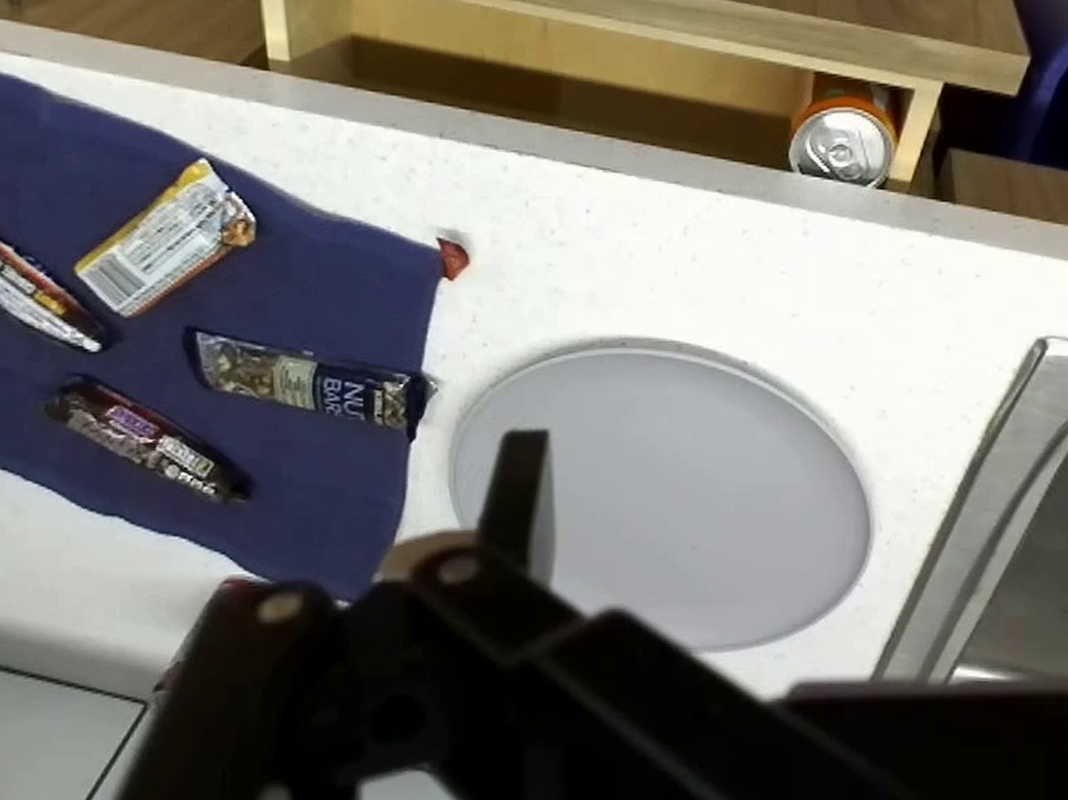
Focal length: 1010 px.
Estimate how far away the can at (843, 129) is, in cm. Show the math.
True size ≈ 5.4 cm
Edge pixels: (793, 120), (895, 140)
Apparent size = sqrt((895 - 793)^2 + (140 - 120)^2) = 104 px
Distance = focal length * true size / apparent size = 1010 * 5.4 / 104 = 52.4 cm
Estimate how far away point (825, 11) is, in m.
0.496
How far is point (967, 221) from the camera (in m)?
0.511
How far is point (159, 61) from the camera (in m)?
0.541
